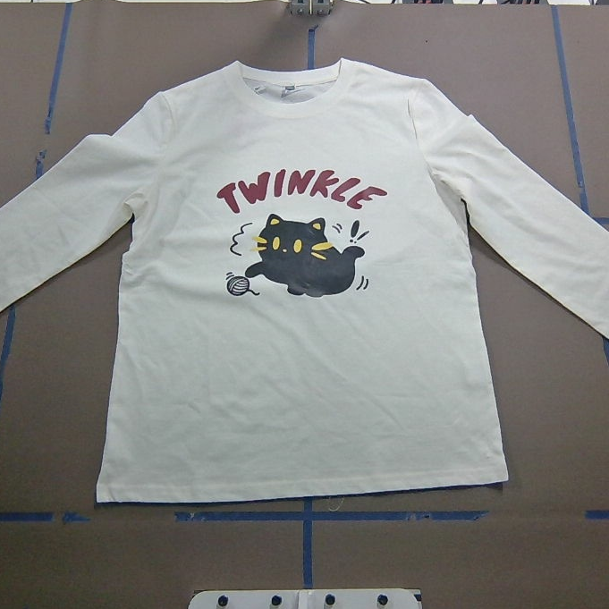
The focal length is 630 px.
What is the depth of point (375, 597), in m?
0.72
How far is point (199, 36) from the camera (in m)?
1.02
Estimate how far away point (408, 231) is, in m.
0.89
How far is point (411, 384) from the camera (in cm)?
81.5
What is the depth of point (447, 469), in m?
0.78
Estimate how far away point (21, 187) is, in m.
0.91
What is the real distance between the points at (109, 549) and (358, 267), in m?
0.47
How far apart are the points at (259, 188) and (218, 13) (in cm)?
33.9
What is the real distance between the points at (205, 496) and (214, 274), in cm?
29.1
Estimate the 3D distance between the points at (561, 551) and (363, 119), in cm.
65.1
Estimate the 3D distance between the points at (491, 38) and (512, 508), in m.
0.73
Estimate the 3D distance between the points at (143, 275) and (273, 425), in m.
0.28
